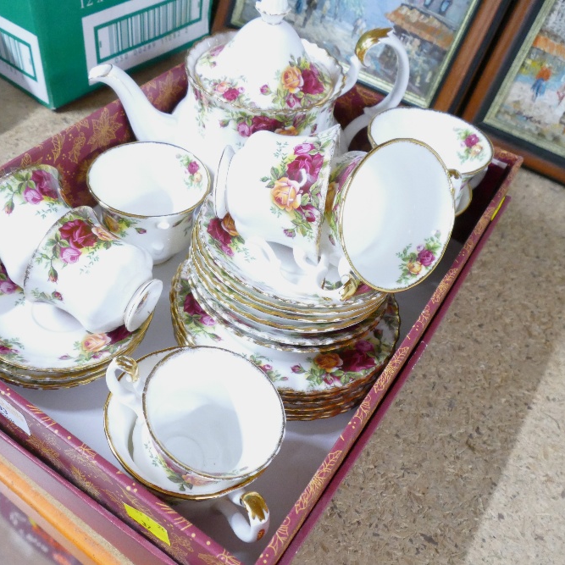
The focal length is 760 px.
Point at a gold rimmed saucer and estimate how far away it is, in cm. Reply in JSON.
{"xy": [296, 368], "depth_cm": 52.1}
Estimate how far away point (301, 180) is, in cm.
48.2
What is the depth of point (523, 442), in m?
0.56
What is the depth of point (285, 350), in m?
0.51
